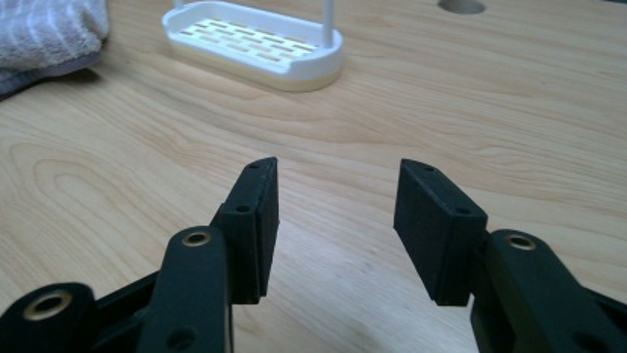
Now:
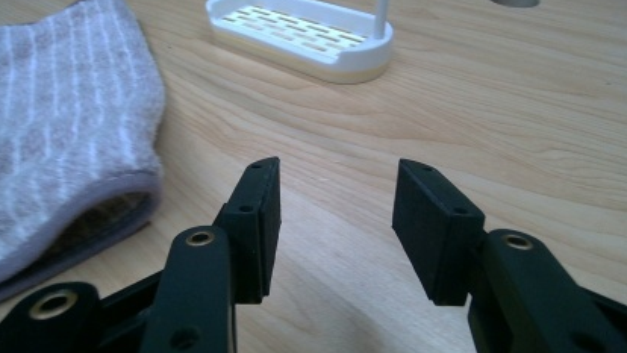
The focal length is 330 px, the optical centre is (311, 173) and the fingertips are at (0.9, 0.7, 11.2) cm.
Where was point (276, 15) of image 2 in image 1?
[233, 28]
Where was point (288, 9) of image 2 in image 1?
[245, 22]
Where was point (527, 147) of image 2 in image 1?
[467, 145]
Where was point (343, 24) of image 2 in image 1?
[297, 35]
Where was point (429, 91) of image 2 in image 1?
[378, 96]
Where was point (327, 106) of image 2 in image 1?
[280, 114]
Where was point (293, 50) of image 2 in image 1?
[247, 61]
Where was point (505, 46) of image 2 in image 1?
[451, 50]
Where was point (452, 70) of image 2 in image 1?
[400, 75]
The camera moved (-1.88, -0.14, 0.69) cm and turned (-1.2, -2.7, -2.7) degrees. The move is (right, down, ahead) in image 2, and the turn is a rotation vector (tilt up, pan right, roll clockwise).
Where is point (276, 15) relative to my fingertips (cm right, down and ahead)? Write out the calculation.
Same point in image 1: (233, 28)
Lens distortion: small
Corrected for the turn = (233, 28) rotated by (1.2, 2.7, 2.7) degrees = (256, 18)
Parallax in x = 256 - 276 = -20 px
Pixels from centre = 256 - 311 = -55 px
Depth = (focal length · move right - pixels from centre · move ahead) / parallax = (330 · (-1.88) - (-55) · 0.69) / (-20) = (-620.4 - (-37.95)) / (-20) = -582.45 / (-20) = 29.1 cm
Right of the camera = (x - centre x) · depth / focal length = (276 - 311) · 29.1 / 330 = -3.1 cm
Down from the camera = (y - centre y) · depth / focal length = (15 - 173) · 29.1 / 330 = -13.9 cm
Offset = (right, down, depth) - fingertips = (-3.1, -13.9, 29.1) - (0.9, 0.7, 11.2) = (-4.0, -14.6, 17.9) cm
Is that point where the fingertips would close? no
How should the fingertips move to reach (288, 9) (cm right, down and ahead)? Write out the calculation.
Same point in image 1: (245, 22)
Lens distortion: small
Corrected for the turn = (245, 22) rotated by (1.2, 2.7, 2.7) degrees = (268, 12)
Parallax in x = 268 - 288 = -20 px
Pixels from centre = 268 - 311 = -43 px
Depth = (focal length · move right - pixels from centre · move ahead) / parallax = (330 · (-1.88) - (-43) · 0.69) / (-20) = (-620.4 - (-29.67)) / (-20) = -590.73 / (-20) = 29.5 cm
Right of the camera = (x - centre x) · depth / focal length = (288 - 311) · 29.5 / 330 = -2.1 cm
Down from the camera = (y - centre y) · depth / focal length = (9 - 173) · 29.5 / 330 = -14.7 cm
Offset = (right, down, depth) - fingertips = (-2.1, -14.7, 29.5) - (0.9, 0.7, 11.2) = (-3.0, -15.4, 18.3) cm
Is that point where the fingertips would close? no
